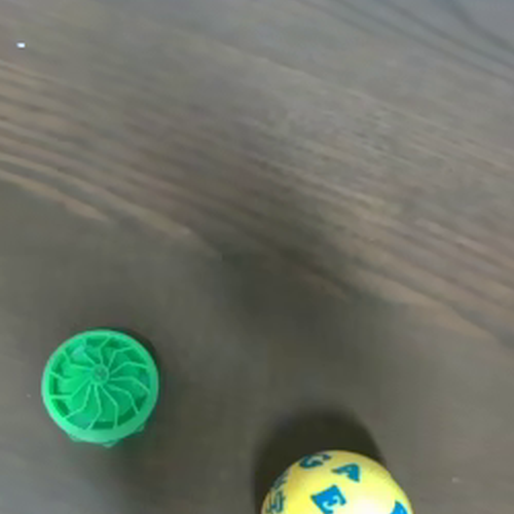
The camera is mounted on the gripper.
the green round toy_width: 2 inches
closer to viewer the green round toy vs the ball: the ball
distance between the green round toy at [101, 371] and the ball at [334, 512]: 5 inches
